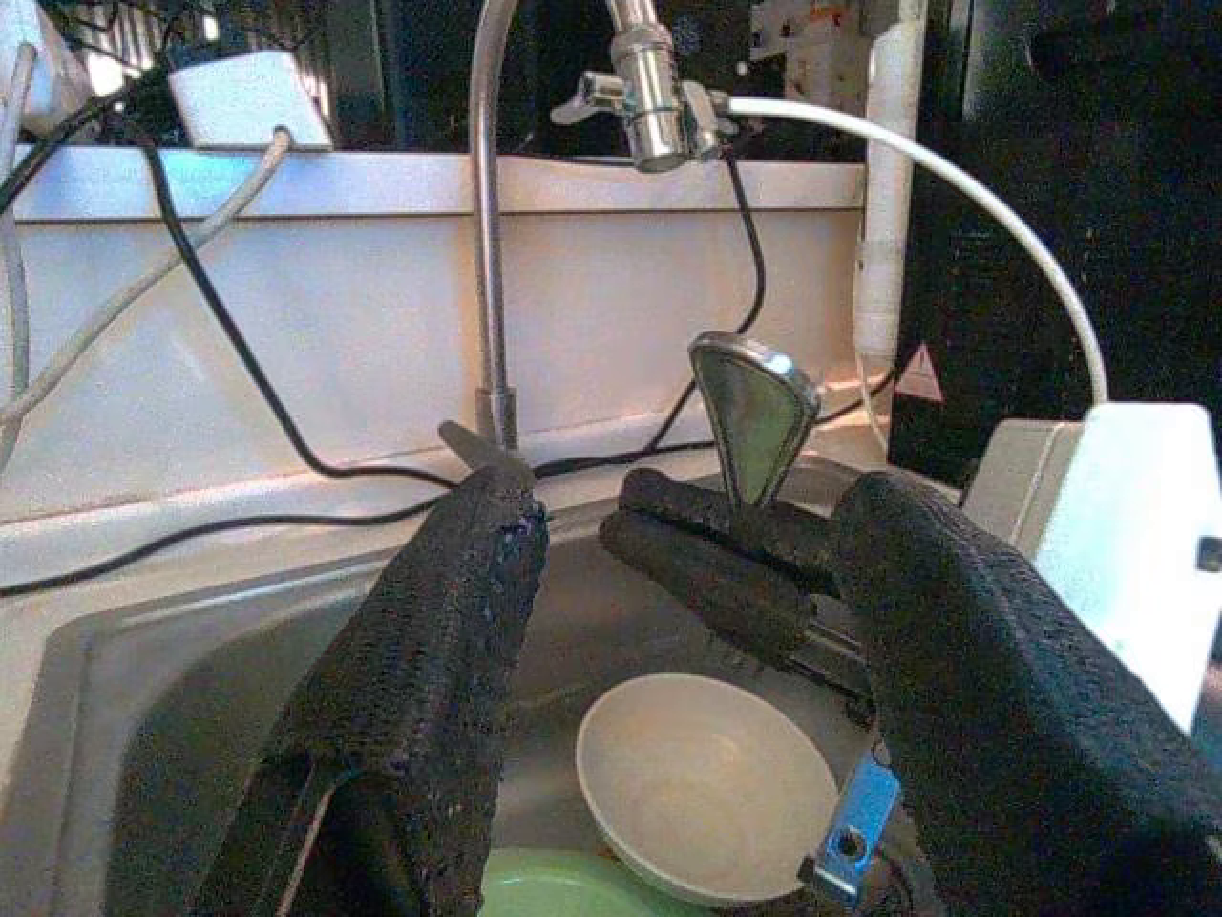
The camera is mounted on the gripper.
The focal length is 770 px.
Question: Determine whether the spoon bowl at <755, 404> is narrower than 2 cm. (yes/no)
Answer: no

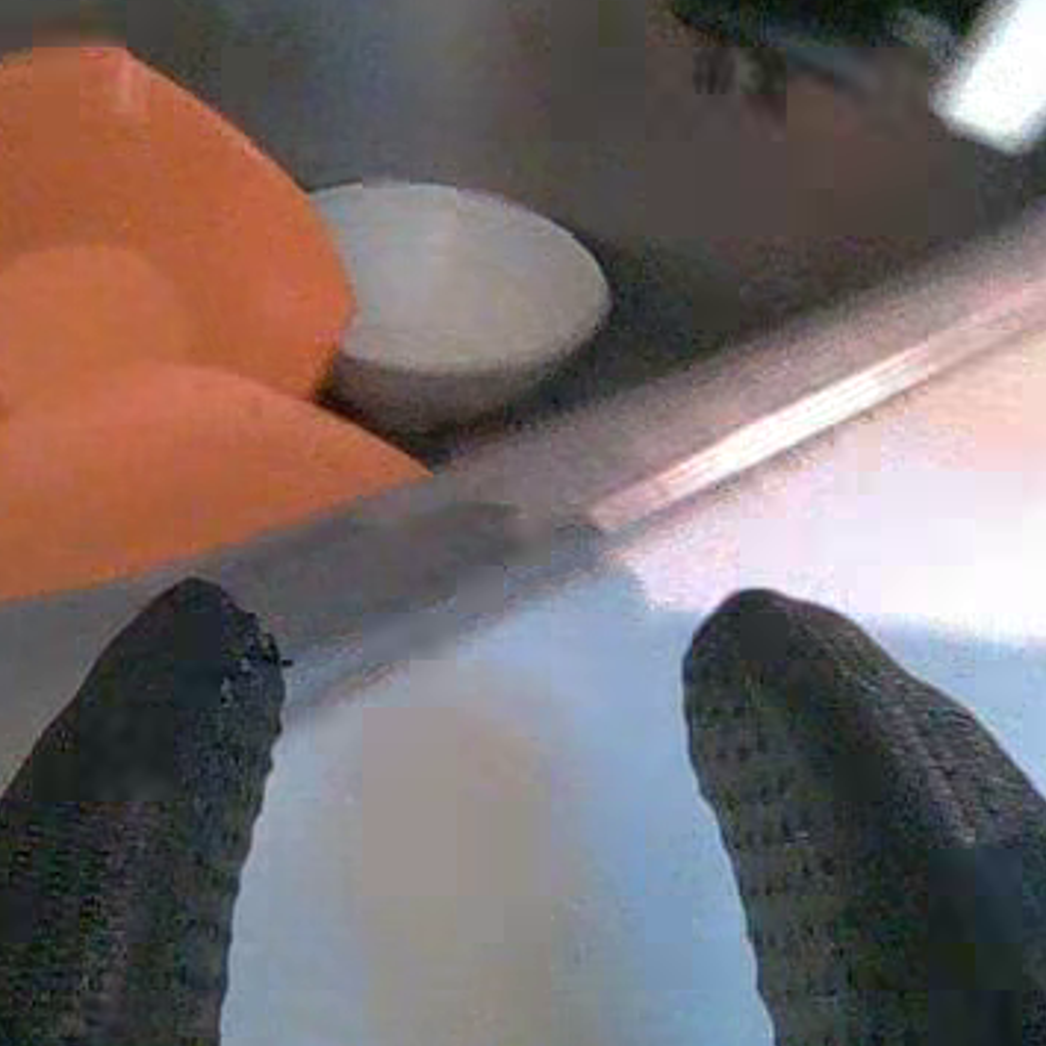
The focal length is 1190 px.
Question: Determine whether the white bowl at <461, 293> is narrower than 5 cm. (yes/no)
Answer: no

